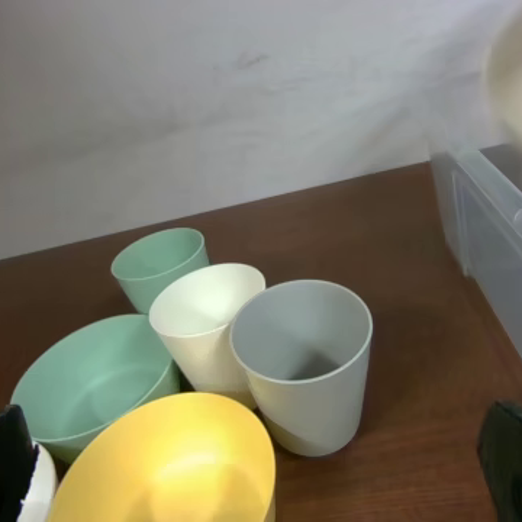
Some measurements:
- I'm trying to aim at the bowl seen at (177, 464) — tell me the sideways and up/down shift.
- Left by 51 millimetres, then down by 168 millimetres
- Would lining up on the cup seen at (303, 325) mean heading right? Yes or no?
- Yes
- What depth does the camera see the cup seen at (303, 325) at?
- 289 millimetres
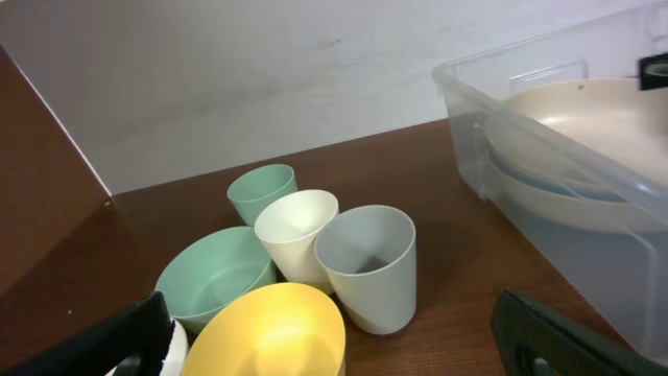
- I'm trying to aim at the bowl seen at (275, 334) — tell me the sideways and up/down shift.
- Left by 51 millimetres, then down by 169 millimetres
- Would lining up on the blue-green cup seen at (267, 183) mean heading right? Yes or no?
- No
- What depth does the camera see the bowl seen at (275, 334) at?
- 291 millimetres
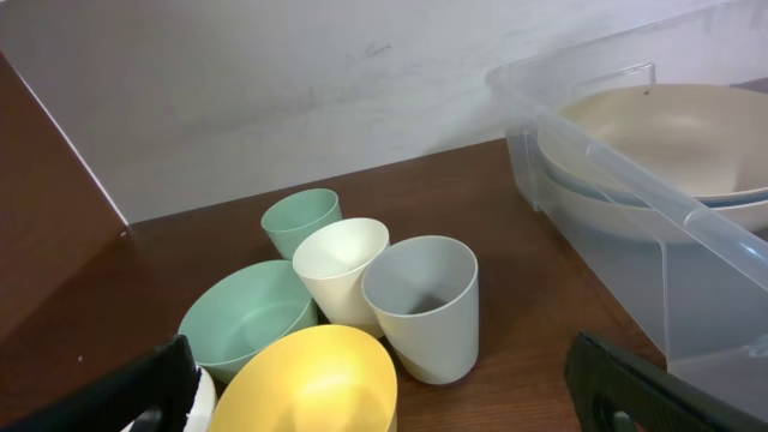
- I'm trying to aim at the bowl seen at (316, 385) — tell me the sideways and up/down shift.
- Left by 51 millimetres, then down by 169 millimetres
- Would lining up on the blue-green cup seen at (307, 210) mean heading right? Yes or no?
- No
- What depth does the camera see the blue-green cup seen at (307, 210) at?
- 410 millimetres
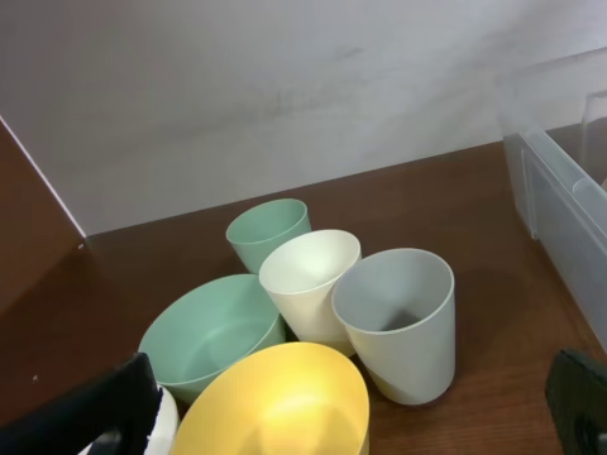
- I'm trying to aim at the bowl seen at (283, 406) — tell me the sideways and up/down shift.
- Left by 51 millimetres, then down by 170 millimetres
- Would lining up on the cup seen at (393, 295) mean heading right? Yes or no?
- Yes
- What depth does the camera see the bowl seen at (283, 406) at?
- 291 millimetres
